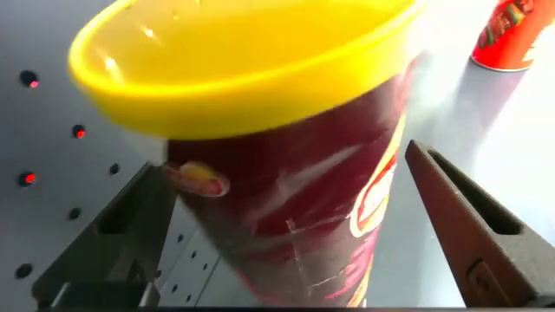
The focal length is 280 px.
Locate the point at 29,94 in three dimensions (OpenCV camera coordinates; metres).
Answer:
(-0.086, -0.023, 0.097)

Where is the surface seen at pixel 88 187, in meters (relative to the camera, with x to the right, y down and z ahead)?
(-0.083, 0.011, 0.124)

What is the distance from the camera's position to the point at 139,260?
0.081 m

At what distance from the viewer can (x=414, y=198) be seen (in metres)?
0.248

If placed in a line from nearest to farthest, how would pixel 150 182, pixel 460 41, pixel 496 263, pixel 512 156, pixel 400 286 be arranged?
pixel 496 263, pixel 150 182, pixel 400 286, pixel 512 156, pixel 460 41

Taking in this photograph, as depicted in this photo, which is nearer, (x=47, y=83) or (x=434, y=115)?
(x=47, y=83)

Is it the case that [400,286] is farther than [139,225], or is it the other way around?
[400,286]

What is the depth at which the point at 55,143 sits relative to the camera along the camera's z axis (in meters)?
0.108

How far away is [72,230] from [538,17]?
1.399 feet

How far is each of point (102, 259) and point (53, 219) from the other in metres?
0.065

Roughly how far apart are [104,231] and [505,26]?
0.412 m

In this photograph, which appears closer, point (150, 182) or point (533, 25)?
point (150, 182)

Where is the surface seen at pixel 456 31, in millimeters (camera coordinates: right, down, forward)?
(261, -190, 410)

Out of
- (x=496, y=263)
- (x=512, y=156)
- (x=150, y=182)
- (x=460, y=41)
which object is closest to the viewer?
(x=496, y=263)

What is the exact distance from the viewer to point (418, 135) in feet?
0.967

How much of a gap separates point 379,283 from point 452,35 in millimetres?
382

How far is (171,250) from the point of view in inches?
7.32

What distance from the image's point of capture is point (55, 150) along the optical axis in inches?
4.28

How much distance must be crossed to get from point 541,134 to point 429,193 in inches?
9.93

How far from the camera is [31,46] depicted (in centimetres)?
9.5

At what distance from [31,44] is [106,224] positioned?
0.069 meters

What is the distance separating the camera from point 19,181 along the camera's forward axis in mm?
101

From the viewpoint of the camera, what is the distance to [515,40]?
12.16 inches
